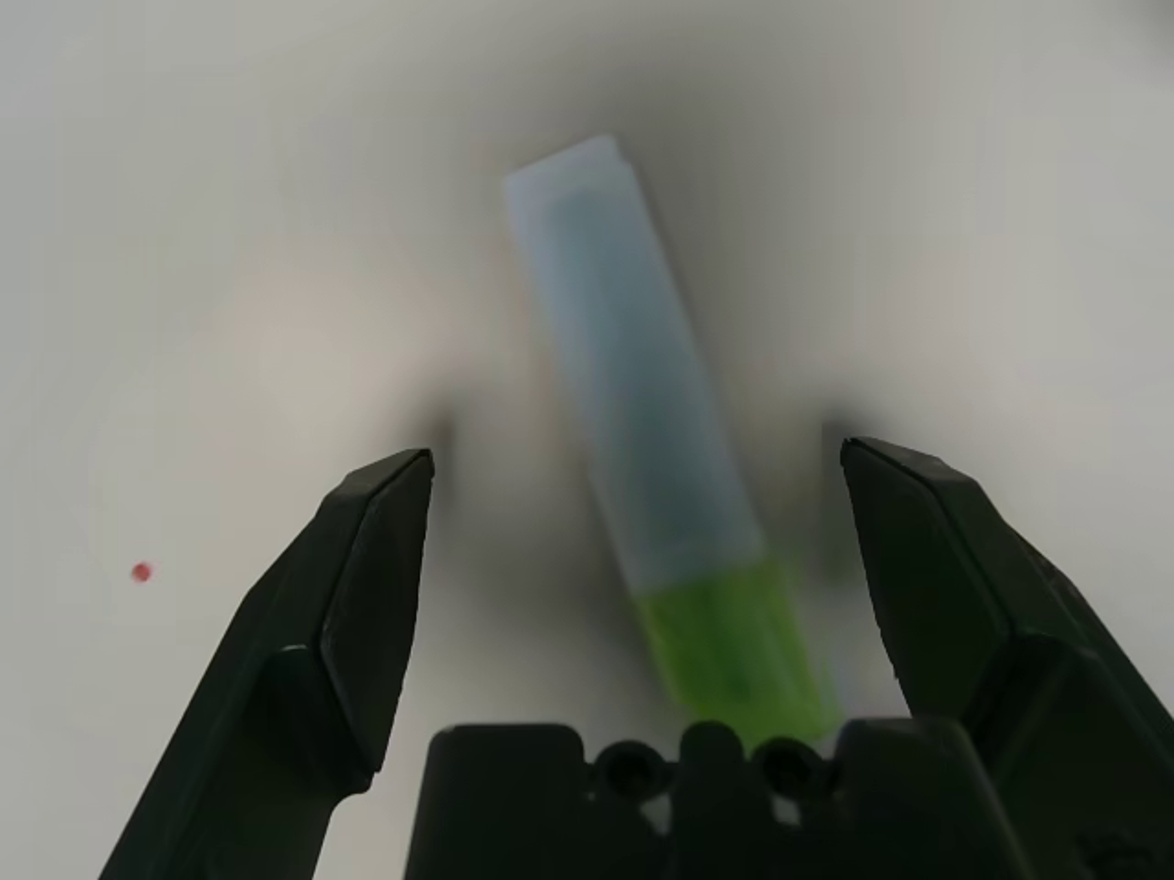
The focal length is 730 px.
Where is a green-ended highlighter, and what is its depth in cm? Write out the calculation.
Pixel: (652, 420)
Edge pixels: (593, 479), (725, 432)
Size in pixels = sqrt((725 - 593)^2 + (479 - 432)^2) = 140 px
True size: about 2.6 cm
Distance from the camera = focal length * true size / size in pixels = 730 * 2.6 / 140 = 13.6 cm
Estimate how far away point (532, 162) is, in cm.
13.2
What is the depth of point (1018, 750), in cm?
7.8
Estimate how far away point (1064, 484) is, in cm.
12.3
